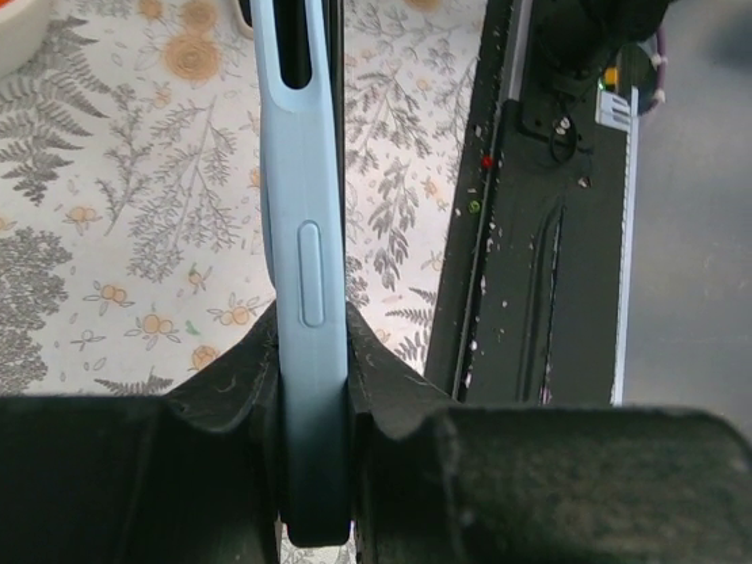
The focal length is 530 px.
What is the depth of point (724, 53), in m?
0.533
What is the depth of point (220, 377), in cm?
9.0
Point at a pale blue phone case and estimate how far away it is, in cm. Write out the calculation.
Location: (301, 220)
Opposite edges: (263, 217), (339, 211)
Apparent size = √((339 - 263)² + (217 - 211)²) = 76 px
Real size ≈ 1.4 cm
Depth = focal length · real size / apparent size = 530 · 1.4 / 76 = 9.8 cm
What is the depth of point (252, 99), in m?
0.421
